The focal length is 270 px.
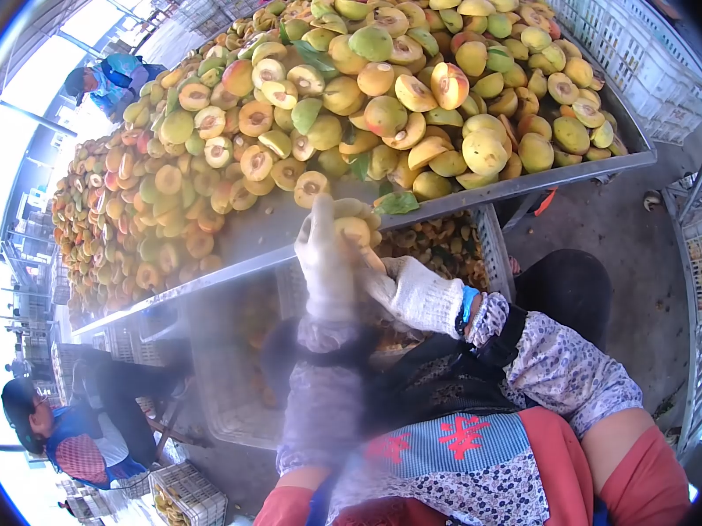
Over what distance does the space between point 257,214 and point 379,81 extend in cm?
30.8

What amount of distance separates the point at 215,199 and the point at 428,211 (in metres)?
0.35

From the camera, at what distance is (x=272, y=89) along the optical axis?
12.51 inches

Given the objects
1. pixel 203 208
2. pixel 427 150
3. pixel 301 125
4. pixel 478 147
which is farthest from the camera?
pixel 203 208

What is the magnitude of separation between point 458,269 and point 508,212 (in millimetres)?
209

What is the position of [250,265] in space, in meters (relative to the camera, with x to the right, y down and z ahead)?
(-0.152, 0.004, 0.391)

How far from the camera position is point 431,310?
0.25 meters

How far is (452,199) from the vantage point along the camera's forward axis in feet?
1.02

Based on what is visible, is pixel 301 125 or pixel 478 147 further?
pixel 301 125

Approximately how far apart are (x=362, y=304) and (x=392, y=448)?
15.7 cm

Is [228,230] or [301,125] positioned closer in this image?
[301,125]

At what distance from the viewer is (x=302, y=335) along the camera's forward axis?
29.3cm

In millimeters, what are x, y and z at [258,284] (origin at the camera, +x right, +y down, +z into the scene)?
(-285, 67, 799)

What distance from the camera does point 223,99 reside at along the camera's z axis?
14.86 inches

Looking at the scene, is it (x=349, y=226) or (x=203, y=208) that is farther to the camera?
(x=203, y=208)

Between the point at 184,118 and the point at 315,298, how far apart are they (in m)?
0.38

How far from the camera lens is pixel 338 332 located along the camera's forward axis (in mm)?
285

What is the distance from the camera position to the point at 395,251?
2.180 ft

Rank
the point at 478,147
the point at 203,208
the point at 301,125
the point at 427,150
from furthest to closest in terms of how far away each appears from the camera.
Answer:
1. the point at 203,208
2. the point at 301,125
3. the point at 427,150
4. the point at 478,147

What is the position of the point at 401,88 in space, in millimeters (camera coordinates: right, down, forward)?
(61, -216, 279)

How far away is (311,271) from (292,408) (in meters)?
0.17

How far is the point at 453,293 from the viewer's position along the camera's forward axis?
248 mm

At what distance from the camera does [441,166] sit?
327 millimetres
